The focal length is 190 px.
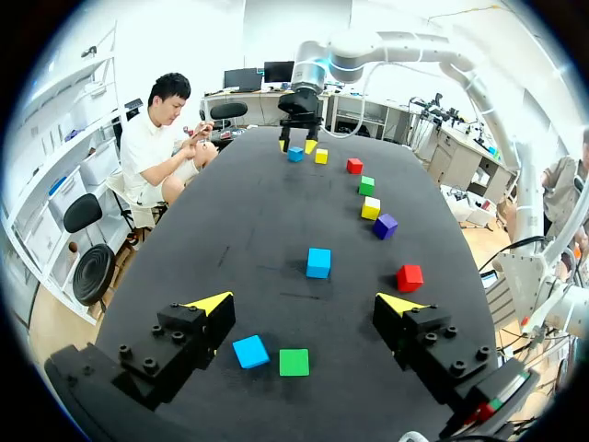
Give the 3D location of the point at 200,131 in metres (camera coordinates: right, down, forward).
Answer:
(-0.566, -0.515, 0.864)

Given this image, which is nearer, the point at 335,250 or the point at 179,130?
the point at 335,250

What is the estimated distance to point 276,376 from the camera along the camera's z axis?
6.74 inches

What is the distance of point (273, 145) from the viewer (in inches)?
22.94

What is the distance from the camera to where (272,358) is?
0.613ft

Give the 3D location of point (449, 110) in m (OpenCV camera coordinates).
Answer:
(1.590, -1.254, 1.373)

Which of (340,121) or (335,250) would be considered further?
(340,121)

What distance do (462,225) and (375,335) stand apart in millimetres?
2079

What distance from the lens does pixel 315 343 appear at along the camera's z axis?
8.02 inches

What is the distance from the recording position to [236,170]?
465mm

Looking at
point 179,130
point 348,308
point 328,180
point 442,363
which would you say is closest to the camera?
point 442,363

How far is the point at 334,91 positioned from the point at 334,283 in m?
2.57

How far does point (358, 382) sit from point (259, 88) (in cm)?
295.4

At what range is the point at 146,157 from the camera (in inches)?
27.77

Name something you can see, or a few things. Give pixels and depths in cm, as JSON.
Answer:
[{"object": "green cube", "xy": [294, 362], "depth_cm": 16.3}]

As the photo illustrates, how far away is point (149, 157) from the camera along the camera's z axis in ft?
2.38

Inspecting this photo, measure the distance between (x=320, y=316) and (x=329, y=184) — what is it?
0.985ft

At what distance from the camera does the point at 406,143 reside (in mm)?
2333
